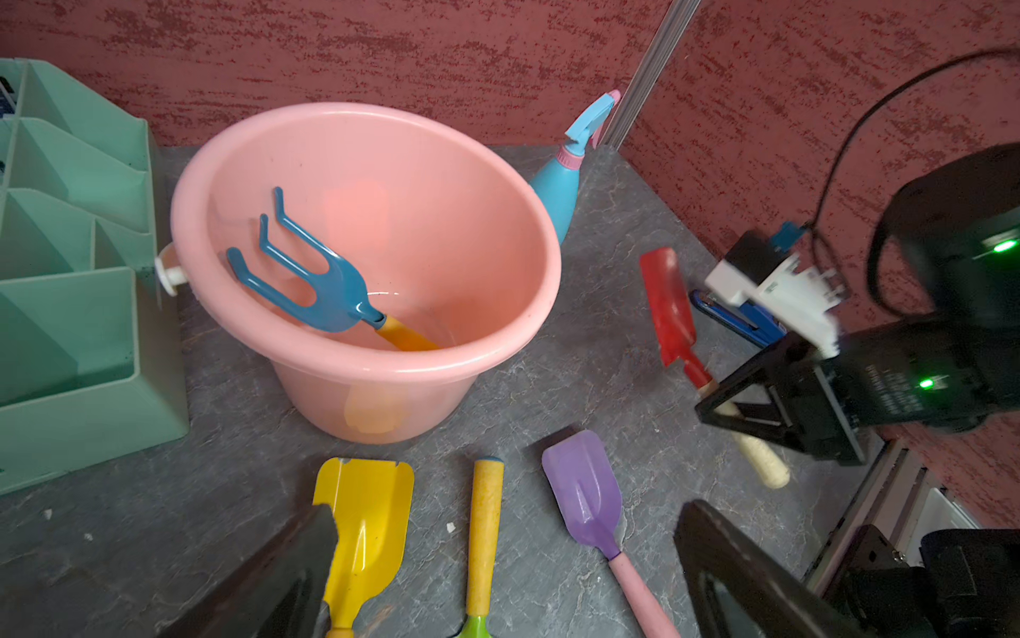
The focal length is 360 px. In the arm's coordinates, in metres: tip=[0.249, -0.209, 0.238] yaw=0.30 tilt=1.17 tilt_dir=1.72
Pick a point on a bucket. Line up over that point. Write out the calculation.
Bucket: at (405, 195)
Where the gripper would land: (405, 589)
Error right in the image ≈ -0.056 m
Error up in the image ≈ 0.249 m
Image right, in the arm's axes = (cos(yaw), sin(yaw)) = (cos(0.30), sin(0.30)) = (0.955, 0.296)
Image up, in the arm's axes = (-sin(yaw), cos(yaw)) = (-0.296, 0.955)
Move = error right × image right + error up × image up = -0.056 × (0.955, 0.296) + 0.249 × (-0.296, 0.955) = (-0.127, 0.221) m
New position = tip + move = (0.249, -0.209) + (-0.127, 0.221) = (0.122, 0.012) m
Length of the move = √((-0.127)² + 0.221²) = 0.255 m
Lined up already (within 0.02 m)? 0.255 ≥ 0.02, so no
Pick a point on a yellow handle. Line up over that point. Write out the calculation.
Yellow handle: at (486, 493)
Where the gripper would land: (405, 589)
Error right in the image ≈ 0.052 m
Error up in the image ≈ 0.058 m
Image right, in the arm's axes = (cos(yaw), sin(yaw)) = (cos(0.30), sin(0.30)) = (0.955, 0.296)
Image up, in the arm's axes = (-sin(yaw), cos(yaw)) = (-0.296, 0.955)
Move = error right × image right + error up × image up = 0.052 × (0.955, 0.296) + 0.058 × (-0.296, 0.955) = (0.032, 0.071) m
New position = tip + move = (0.249, -0.209) + (0.032, 0.071) = (0.281, -0.138) m
Length of the move = √(0.032² + 0.071²) = 0.078 m
Lined up already (within 0.02 m)? 0.078 ≥ 0.02, so no
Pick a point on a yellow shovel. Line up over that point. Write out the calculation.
Yellow shovel: at (363, 488)
Where the gripper would land: (405, 589)
Error right in the image ≈ -0.043 m
Error up in the image ≈ 0.059 m
Image right, in the arm's axes = (cos(yaw), sin(yaw)) = (cos(0.30), sin(0.30)) = (0.955, 0.296)
Image up, in the arm's axes = (-sin(yaw), cos(yaw)) = (-0.296, 0.955)
Move = error right × image right + error up × image up = -0.043 × (0.955, 0.296) + 0.059 × (-0.296, 0.955) = (-0.059, 0.044) m
New position = tip + move = (0.249, -0.209) + (-0.059, 0.044) = (0.190, -0.165) m
Length of the move = √((-0.059)² + 0.044²) = 0.074 m
Lined up already (within 0.02 m)? 0.074 ≥ 0.02, so no
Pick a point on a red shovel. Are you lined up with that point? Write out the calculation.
Red shovel: at (660, 264)
Where the gripper would land: (405, 589)
Error right in the image ≈ 0.157 m
Error up in the image ≈ 0.200 m
Image right, in the arm's axes = (cos(yaw), sin(yaw)) = (cos(0.30), sin(0.30)) = (0.955, 0.296)
Image up, in the arm's axes = (-sin(yaw), cos(yaw)) = (-0.296, 0.955)
Move = error right × image right + error up × image up = 0.157 × (0.955, 0.296) + 0.200 × (-0.296, 0.955) = (0.091, 0.237) m
New position = tip + move = (0.249, -0.209) + (0.091, 0.237) = (0.340, 0.028) m
Length of the move = √(0.091² + 0.237²) = 0.254 m
Lined up (within 0.02 m)? 0.254 ≥ 0.02, so no
